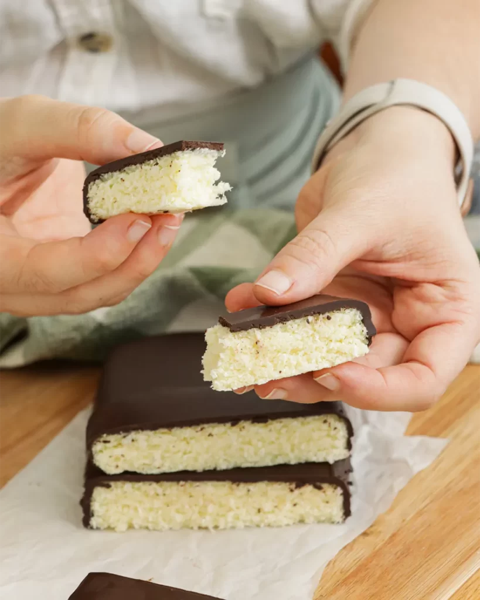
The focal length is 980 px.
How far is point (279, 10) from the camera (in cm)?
46.6
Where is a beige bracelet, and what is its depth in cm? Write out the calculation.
Location: (403, 98)
Edge pixels: (341, 109), (470, 134)
Size in the image = sqrt((470 - 341)^2 + (134 - 109)^2) = 131 px
Real size: about 5.5 cm
Distance = focal length * real size / size in the image = 980 * 5.5 / 131 = 41.1 cm
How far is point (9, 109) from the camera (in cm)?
36.6
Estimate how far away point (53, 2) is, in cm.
45.2
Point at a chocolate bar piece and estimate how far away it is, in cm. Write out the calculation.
Location: (218, 497)
Edge pixels: (81, 504), (348, 493)
Size in the image = sqrt((348 - 81)^2 + (504 - 493)^2) = 267 px
Real size: about 10.1 cm
Distance = focal length * real size / size in the image = 980 * 10.1 / 267 = 37.1 cm
